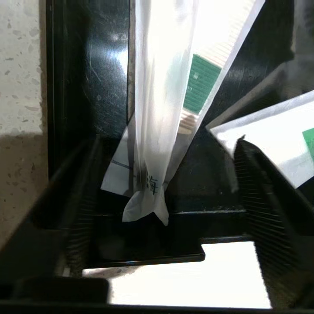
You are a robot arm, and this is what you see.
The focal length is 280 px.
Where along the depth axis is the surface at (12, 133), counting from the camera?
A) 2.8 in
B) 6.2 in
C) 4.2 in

B

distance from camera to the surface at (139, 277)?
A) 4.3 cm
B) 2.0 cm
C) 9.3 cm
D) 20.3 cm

D

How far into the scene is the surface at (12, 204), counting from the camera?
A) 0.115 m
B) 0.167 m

B

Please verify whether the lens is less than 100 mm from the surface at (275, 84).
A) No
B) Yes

A

